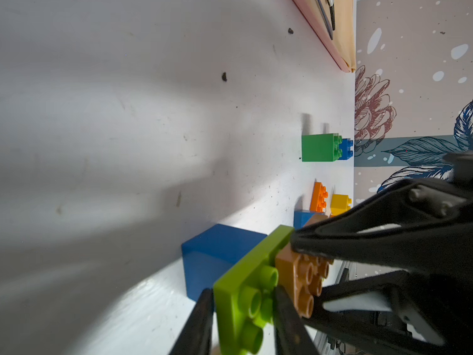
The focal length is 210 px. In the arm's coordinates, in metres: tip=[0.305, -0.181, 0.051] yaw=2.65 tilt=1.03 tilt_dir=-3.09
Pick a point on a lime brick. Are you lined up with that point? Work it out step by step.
Lime brick: pixel (246, 286)
Spot straight below the gripper: (199, 279)
Offset right in the picture ≈ -0.008 m (as if seen from straight overhead; perspective puts the point's pixel right of the landing spot)
Offset up in the picture ≈ 0.011 m (as if seen from straight overhead; perspective puts the point's pixel below the landing spot)
Picture right, in the arm's axes = (cos(yaw), sin(yaw)) = (cos(2.65), sin(2.65)) = (-0.882, 0.472)
Picture up, in the arm's axes = (-sin(yaw), cos(yaw)) = (-0.472, -0.882)
Move = offset right × picture right + offset up × picture up = -0.008 × (-0.882, 0.472) + 0.011 × (-0.472, -0.882) = (0.002, -0.013) m
New position = tip + move = (0.305, -0.181) + (0.002, -0.013) = (0.307, -0.194) m
Length of the move = √(0.002² + (-0.013)²) = 0.013 m
Lined up (within 0.02 m)? 0.013 < 0.02, so yes
